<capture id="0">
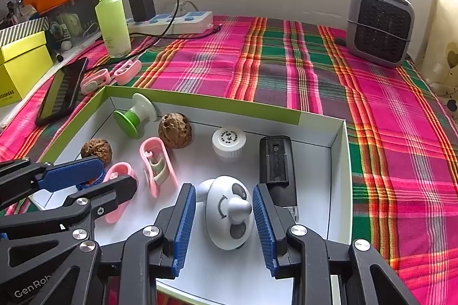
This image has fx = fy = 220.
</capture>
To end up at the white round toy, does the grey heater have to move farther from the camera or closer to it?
closer
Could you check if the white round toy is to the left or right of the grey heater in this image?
left
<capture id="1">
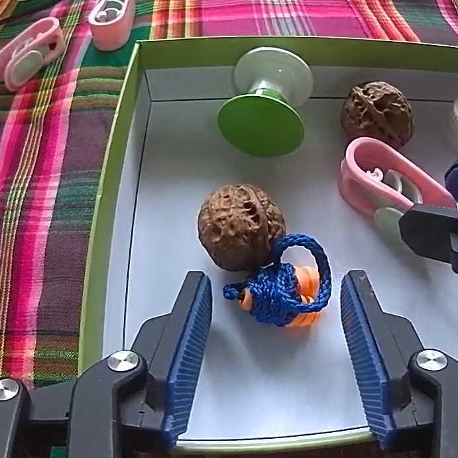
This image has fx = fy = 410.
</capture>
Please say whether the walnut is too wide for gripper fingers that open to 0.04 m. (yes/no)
no
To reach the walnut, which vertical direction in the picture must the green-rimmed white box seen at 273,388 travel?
up
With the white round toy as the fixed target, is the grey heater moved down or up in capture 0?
down
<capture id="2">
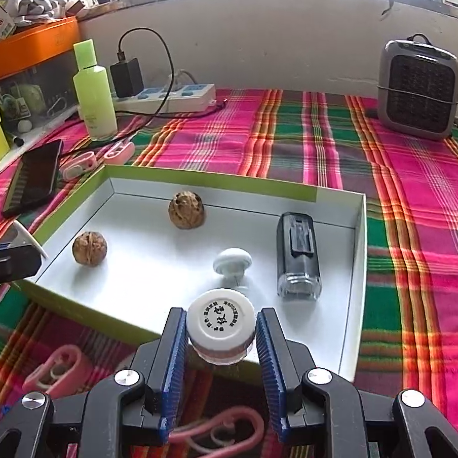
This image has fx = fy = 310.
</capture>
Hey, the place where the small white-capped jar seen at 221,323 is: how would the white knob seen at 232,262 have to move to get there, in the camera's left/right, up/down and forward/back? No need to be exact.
0.01 m to the left, 0.02 m down, 0.09 m back
